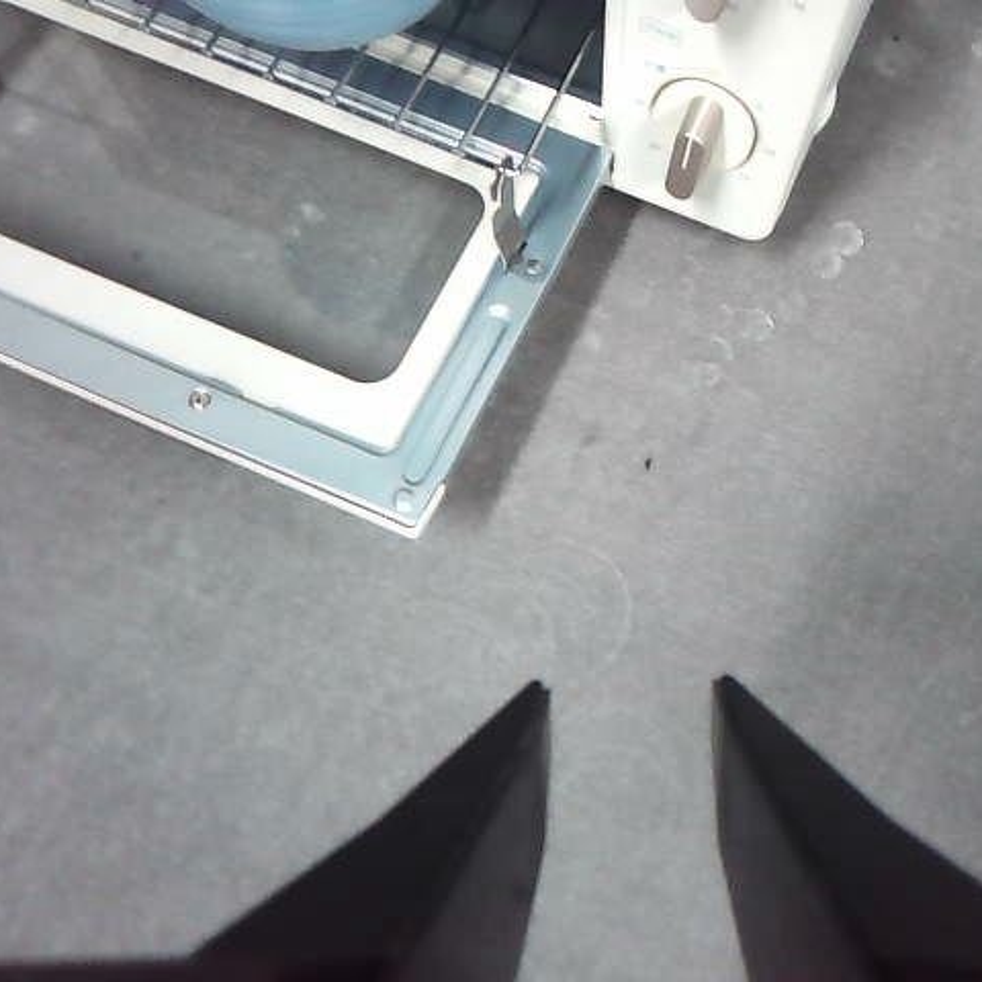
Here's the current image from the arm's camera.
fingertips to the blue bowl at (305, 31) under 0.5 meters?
Yep.
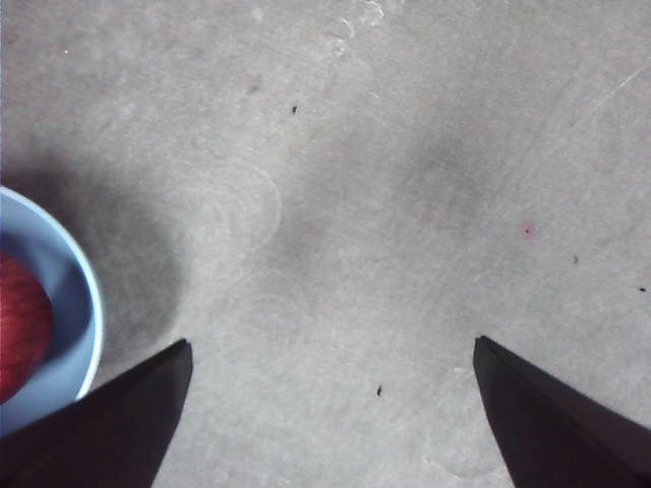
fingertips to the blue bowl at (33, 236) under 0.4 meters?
Yep.
